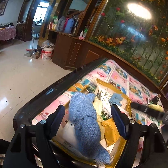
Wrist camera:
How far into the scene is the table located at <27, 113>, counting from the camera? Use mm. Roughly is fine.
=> 161 millimetres.
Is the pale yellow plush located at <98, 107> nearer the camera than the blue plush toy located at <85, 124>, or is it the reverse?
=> The blue plush toy.
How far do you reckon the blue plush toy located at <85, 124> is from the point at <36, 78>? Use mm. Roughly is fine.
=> 1407 millimetres.
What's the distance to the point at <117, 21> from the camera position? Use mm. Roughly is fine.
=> 991 millimetres.
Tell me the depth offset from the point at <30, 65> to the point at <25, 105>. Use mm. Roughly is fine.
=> -1237 millimetres.
